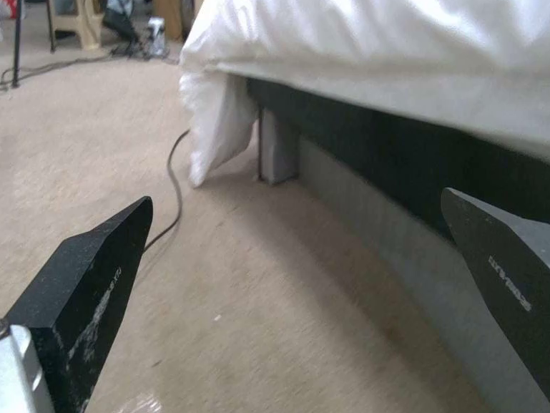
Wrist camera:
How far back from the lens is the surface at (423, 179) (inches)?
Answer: Somewhere near 20.2 inches.
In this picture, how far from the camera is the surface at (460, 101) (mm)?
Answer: Roughly 390 millimetres from the viewpoint.
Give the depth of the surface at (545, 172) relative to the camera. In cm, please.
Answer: Maybe 37.5 centimetres.
